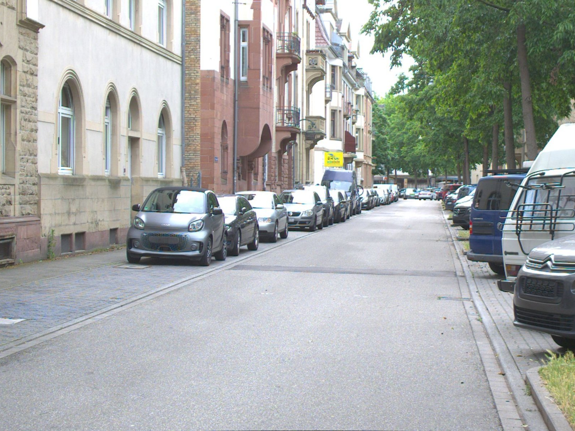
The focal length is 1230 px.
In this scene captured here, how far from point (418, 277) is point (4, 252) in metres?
7.65

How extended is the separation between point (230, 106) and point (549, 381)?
3494 centimetres

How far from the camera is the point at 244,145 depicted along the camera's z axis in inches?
1854

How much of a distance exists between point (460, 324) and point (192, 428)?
25.2ft

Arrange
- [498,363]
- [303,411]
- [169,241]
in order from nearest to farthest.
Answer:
[303,411], [498,363], [169,241]

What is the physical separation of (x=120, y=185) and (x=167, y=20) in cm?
685

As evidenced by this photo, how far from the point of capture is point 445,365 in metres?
11.6

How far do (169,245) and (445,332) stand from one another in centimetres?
1074

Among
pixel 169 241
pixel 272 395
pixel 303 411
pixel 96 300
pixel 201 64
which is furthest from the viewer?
pixel 201 64

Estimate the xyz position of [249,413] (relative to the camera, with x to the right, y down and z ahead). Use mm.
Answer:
(-275, 1412, 8843)

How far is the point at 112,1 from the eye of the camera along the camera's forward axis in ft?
93.1

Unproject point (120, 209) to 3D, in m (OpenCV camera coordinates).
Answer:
(-3.92, -0.13, 28.95)

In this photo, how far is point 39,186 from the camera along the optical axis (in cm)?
2328

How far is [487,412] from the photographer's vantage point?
9.03 metres

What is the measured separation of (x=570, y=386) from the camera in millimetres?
9008

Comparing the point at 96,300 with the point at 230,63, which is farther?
the point at 230,63

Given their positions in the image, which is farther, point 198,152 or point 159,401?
point 198,152

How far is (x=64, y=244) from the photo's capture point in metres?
24.5

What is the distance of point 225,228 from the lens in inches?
987

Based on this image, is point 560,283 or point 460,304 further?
point 460,304

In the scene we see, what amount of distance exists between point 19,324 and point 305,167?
52.5m

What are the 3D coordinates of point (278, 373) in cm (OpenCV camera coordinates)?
(-8, 139, 1089)

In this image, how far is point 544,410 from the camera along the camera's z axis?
29.9 ft
